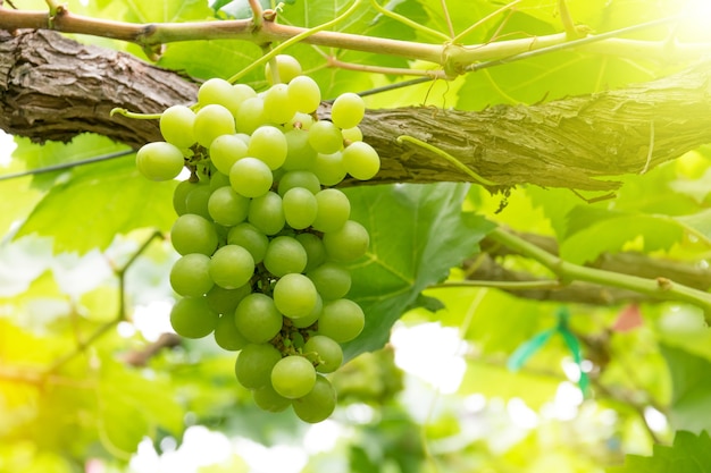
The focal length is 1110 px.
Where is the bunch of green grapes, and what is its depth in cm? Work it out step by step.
Location: (266, 229)
Edge pixels: (249, 86), (303, 420)
Size in the image = √((303 - 249)² + (420 - 86)²) = 338 px
True size ≈ 15.0 cm
Distance from the camera = focal length × true size / size in the image = 1110 × 15.0 / 338 = 49.3 cm
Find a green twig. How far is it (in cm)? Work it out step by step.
Location: (448, 159)
Edge pixels: (401, 135), (496, 185)
Size in the image = √((496 - 401)² + (185 - 135)²) = 107 px
True size ≈ 5.3 cm
Distance from the camera = focal length × true size / size in the image = 1110 × 5.3 / 107 = 55.0 cm
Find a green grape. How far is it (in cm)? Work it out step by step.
Location: (258, 318)
Edge pixels: (250, 294), (266, 340)
Size in the image = √((266 - 250)² + (340 - 294)²) = 49 px
True size ≈ 2.1 cm
Distance from the camera = focal length × true size / size in the image = 1110 × 2.1 / 49 = 47.6 cm
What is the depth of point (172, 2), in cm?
75.0
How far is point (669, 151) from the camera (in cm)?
54.5
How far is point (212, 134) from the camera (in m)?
0.489
